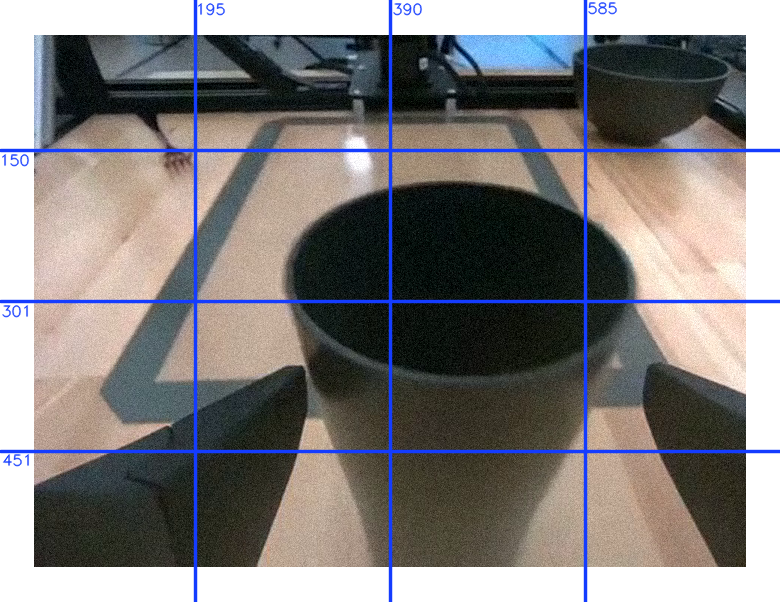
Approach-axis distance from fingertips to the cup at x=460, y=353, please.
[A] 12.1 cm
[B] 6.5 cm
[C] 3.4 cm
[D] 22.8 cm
[C]
